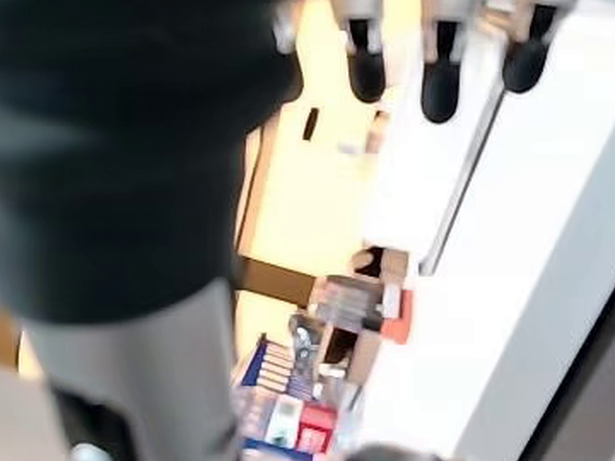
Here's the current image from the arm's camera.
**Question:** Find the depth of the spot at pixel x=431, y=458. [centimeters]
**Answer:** 13.8 centimeters

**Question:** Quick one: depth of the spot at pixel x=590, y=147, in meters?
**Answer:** 0.277 meters

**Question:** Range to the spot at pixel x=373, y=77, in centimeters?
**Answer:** 17.5 centimeters

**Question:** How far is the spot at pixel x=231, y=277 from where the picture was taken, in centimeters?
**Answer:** 7.6 centimeters

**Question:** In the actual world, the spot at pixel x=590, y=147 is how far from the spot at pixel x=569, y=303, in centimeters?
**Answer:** 9.0 centimeters

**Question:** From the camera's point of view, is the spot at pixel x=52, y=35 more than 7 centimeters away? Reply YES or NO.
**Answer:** NO

